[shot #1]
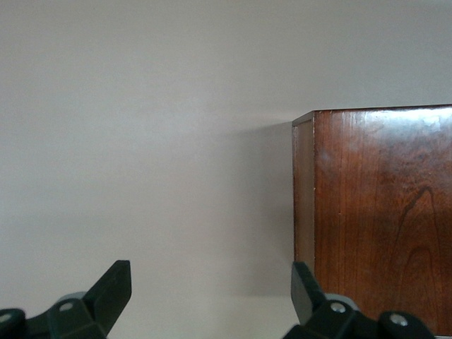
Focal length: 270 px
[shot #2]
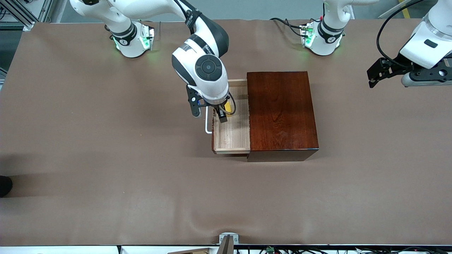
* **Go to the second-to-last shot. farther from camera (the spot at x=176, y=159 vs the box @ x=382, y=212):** spot at x=176, y=159
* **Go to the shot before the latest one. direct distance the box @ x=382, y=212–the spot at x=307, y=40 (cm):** 39
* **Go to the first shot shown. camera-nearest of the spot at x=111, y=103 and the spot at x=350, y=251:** spot at x=350, y=251
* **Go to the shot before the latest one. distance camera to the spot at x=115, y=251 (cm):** 67
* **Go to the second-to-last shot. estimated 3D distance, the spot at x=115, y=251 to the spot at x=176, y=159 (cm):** 28
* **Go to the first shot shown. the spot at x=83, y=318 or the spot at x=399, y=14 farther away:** spot at x=399, y=14
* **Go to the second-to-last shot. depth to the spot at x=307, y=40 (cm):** 58
